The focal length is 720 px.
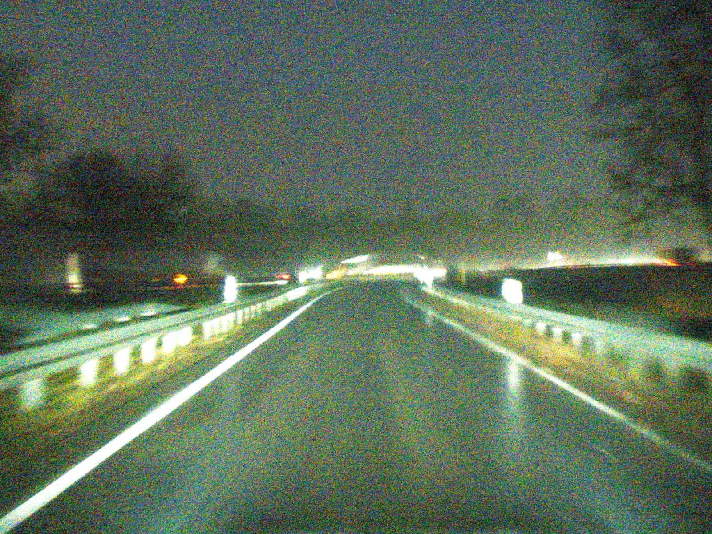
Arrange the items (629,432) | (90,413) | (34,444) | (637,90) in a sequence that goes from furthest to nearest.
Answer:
(637,90)
(90,413)
(629,432)
(34,444)

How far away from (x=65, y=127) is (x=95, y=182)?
9575 mm

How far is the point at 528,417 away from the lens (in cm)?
791

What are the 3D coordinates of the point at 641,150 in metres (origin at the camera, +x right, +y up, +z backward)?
(5.57, 2.17, -13.87)

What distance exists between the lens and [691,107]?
468 inches

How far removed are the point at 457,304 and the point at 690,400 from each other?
70.9 feet

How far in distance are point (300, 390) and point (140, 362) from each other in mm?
3646

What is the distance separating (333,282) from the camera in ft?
205

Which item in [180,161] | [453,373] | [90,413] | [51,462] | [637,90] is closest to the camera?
[51,462]

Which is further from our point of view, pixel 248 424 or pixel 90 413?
pixel 90 413

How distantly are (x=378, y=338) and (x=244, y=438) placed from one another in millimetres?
10162

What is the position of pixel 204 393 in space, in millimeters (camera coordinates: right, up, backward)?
(-1959, -1557, -9364)

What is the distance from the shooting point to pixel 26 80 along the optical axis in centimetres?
1780

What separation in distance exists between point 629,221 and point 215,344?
964 centimetres

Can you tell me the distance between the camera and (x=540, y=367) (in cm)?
1188

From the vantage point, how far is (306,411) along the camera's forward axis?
806cm

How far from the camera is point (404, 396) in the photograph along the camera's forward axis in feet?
29.8

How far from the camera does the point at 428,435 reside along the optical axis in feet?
22.6

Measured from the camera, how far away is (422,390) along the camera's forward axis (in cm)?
960

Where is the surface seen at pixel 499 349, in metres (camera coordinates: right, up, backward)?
(3.02, -1.66, -15.05)

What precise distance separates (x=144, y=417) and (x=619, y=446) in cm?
464

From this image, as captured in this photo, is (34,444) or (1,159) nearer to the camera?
(34,444)
